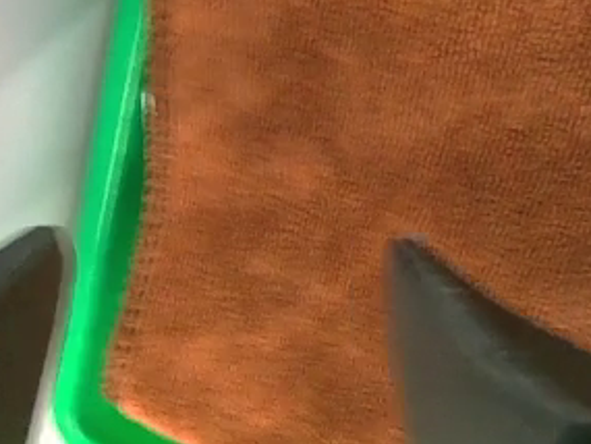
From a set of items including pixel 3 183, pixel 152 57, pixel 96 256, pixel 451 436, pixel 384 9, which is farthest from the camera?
pixel 96 256

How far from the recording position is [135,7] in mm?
210

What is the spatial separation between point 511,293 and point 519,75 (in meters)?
0.046

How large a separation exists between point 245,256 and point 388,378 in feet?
0.145

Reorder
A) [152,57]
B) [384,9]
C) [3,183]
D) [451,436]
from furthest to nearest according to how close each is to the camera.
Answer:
[3,183]
[152,57]
[384,9]
[451,436]

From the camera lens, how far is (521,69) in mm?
157

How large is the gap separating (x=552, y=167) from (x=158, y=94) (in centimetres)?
8.9

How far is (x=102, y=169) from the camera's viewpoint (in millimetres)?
233

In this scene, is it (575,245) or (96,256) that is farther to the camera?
(96,256)

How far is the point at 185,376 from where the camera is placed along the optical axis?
0.704ft

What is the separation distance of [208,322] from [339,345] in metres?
0.034

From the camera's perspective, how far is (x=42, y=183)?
9.38 inches

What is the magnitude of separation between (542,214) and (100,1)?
0.130 metres

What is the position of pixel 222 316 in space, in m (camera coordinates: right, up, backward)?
(-0.018, -0.023, -0.207)

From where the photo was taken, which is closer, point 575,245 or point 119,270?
point 575,245

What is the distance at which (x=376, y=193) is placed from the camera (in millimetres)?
181

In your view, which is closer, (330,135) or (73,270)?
(330,135)

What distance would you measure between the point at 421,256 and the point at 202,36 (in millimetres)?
77

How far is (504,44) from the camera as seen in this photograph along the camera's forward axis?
6.17 inches

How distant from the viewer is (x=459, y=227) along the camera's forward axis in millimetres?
176

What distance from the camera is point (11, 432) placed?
0.125 meters

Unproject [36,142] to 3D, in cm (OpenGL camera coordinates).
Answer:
(-7.3, 2.3, -22.6)

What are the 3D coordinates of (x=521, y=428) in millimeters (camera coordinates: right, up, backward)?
(22, -20, -83)
